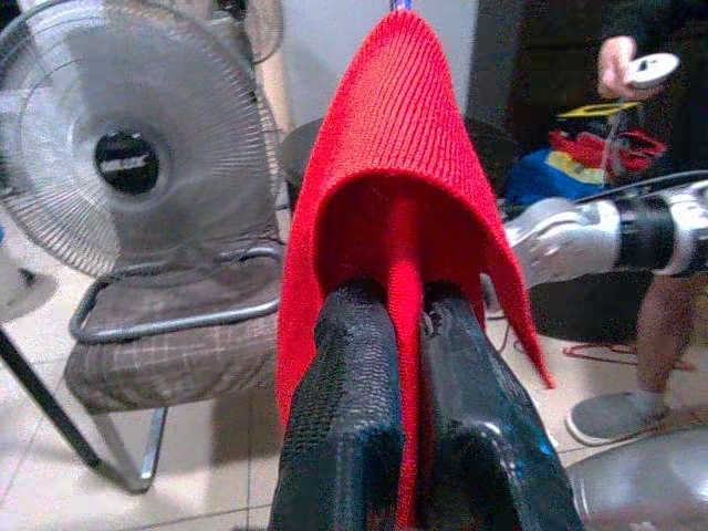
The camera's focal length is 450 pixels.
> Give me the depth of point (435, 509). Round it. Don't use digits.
six centimetres
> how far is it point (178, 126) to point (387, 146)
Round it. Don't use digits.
seventy-four centimetres
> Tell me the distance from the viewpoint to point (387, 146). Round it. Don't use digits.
eight centimetres
